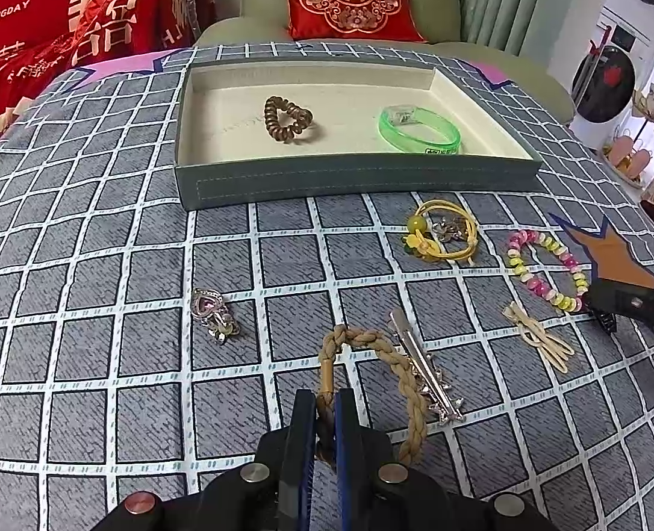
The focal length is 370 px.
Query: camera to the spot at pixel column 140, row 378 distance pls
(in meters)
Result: It's 0.155 m away.
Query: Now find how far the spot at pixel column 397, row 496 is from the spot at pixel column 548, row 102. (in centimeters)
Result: approx 102.2 cm
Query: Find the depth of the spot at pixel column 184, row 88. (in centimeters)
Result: 29.4 cm or so.
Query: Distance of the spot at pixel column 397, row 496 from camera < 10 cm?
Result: Yep.
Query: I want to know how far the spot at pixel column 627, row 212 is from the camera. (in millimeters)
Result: Close to 326 mm.
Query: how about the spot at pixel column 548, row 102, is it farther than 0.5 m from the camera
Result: Yep.
